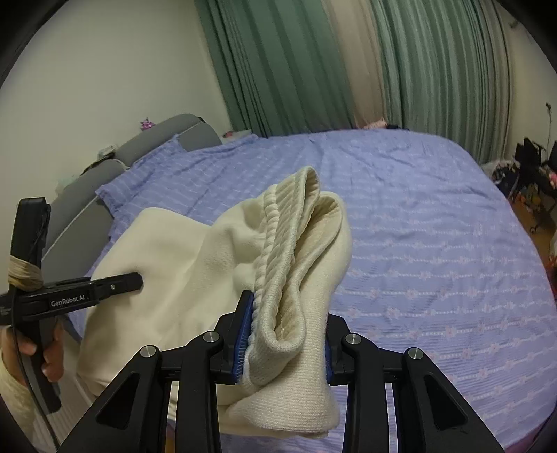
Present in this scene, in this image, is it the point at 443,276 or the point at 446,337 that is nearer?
the point at 446,337

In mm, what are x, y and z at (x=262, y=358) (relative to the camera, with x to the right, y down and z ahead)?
(-7, 45, 71)

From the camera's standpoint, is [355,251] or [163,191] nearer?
[355,251]

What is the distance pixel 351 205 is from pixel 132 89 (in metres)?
1.856

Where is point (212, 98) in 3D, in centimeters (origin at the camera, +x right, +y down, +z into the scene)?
(-80.0, -164.2, 202.2)

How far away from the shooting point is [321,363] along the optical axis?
73 mm

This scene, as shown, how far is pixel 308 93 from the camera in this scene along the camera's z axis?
178.1cm

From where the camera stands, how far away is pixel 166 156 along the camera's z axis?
1155 mm

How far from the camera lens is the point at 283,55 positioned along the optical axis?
5.084ft

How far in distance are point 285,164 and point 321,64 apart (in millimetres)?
1469

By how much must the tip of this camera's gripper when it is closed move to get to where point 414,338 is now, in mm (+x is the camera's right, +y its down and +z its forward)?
(254, 152, 188)

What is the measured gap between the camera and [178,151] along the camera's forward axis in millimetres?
1206

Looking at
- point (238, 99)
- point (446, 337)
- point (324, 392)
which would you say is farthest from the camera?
point (238, 99)

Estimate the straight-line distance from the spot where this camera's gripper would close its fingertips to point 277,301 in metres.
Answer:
0.041

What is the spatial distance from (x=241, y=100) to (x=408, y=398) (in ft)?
8.363

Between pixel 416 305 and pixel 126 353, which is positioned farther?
pixel 416 305

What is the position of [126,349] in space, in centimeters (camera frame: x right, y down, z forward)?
(-17.1, 12.2, 16.7)

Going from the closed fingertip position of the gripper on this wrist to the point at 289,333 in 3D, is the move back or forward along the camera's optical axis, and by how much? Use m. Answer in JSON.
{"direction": "back", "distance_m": 0.051}

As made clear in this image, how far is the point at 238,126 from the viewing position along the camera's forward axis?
224.4cm

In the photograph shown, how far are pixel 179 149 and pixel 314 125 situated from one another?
1.435m

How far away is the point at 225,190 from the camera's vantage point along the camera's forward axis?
0.914 metres

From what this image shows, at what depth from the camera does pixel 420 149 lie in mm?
889

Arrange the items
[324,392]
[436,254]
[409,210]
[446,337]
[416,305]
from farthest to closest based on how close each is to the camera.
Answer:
1. [409,210]
2. [436,254]
3. [416,305]
4. [446,337]
5. [324,392]

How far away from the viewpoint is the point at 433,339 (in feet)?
0.987

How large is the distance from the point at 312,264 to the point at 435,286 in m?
0.438

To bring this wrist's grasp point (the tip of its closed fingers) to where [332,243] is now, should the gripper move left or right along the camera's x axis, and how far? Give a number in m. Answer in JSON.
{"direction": "right", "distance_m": 0.028}

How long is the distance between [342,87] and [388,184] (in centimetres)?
156.8
